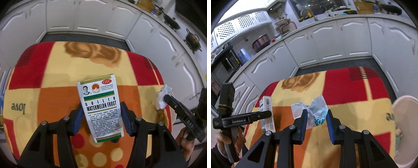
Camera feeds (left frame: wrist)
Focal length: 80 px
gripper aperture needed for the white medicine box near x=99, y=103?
0.052 metres
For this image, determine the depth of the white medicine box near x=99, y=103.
0.105 metres
